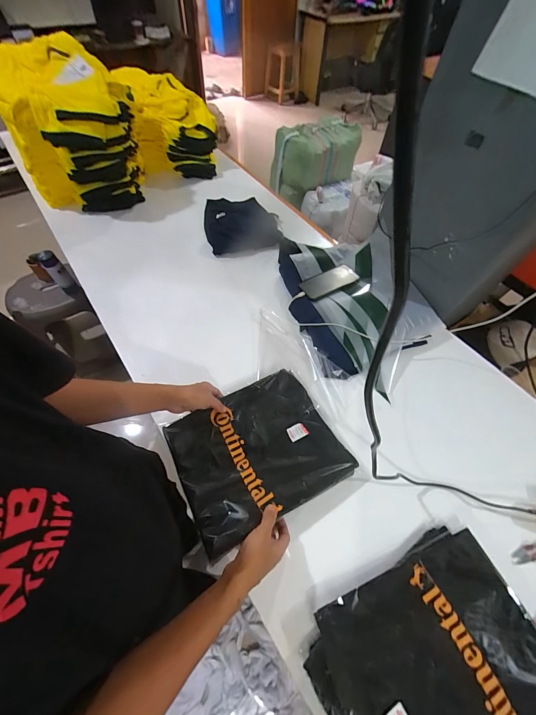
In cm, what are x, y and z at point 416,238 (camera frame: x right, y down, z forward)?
(39.1, -31.3, 77.8)

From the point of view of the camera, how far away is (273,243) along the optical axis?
103.8cm

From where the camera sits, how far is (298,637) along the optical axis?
49.0 cm

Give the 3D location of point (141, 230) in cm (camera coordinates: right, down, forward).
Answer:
(-46.7, -46.8, 108.6)

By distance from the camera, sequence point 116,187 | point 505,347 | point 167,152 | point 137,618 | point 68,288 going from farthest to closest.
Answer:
point 68,288 > point 167,152 > point 116,187 > point 505,347 > point 137,618

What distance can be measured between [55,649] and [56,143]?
1221 millimetres

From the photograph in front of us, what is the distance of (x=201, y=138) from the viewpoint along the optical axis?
3.814 ft

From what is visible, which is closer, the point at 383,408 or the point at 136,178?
the point at 383,408

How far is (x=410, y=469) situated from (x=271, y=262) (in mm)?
712

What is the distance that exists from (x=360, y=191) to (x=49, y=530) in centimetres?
162.2

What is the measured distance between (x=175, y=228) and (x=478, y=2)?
0.928 metres

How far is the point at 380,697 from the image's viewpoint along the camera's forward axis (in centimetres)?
43.9

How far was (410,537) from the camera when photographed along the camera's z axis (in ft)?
1.870

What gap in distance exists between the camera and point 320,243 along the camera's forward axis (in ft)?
3.480

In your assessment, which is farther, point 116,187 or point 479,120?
point 116,187

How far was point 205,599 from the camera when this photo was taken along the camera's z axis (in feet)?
1.331

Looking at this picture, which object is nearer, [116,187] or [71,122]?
[71,122]

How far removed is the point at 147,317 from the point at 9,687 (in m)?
0.933

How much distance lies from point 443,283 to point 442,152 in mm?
326

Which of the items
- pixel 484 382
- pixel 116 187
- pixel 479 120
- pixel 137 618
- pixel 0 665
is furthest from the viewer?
pixel 116 187

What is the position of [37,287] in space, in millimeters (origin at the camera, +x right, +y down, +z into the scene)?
(-1044, -317, 1335)

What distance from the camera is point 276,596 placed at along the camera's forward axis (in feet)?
1.743

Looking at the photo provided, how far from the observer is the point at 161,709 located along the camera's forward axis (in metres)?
0.323
